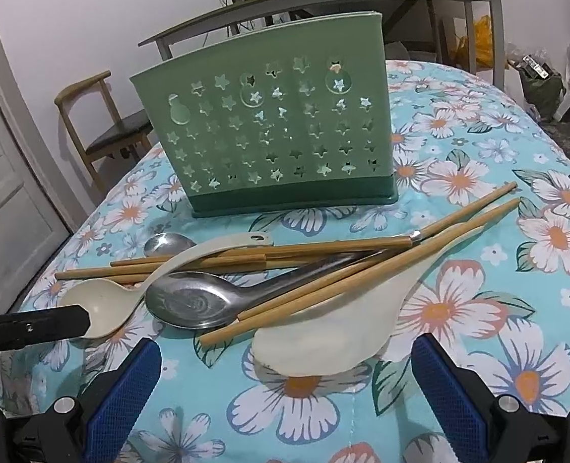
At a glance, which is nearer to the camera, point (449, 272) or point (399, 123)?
point (449, 272)

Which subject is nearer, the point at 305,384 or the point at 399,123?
the point at 305,384

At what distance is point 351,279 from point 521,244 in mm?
120

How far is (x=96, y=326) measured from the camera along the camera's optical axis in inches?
7.37

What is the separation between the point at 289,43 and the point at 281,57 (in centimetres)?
1.2

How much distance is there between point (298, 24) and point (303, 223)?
5.50 inches

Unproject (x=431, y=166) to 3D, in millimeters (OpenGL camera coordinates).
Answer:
(129, 60, -249)

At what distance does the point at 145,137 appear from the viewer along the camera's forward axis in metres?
1.077

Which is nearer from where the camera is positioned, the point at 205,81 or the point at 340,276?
the point at 340,276

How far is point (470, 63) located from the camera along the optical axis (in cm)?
101.3

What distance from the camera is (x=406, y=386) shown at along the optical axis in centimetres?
12.2

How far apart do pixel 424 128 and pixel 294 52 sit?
19.0 cm

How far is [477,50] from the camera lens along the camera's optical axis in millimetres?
1196

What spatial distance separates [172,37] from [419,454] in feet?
3.977

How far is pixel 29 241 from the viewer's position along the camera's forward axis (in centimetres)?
120.7

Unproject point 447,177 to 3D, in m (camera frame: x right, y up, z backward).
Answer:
(0.135, 0.047, -0.232)

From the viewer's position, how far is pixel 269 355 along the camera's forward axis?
0.139 meters

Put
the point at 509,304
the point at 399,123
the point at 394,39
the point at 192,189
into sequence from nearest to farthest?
the point at 509,304 < the point at 192,189 < the point at 399,123 < the point at 394,39

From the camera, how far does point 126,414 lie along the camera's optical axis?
0.241ft

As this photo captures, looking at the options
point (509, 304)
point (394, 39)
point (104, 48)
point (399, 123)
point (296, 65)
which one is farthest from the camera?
point (394, 39)

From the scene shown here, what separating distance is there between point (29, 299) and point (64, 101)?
127.1cm

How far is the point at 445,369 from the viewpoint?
0.080 meters

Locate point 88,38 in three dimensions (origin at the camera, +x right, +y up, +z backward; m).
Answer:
(-0.966, 0.989, -1.087)
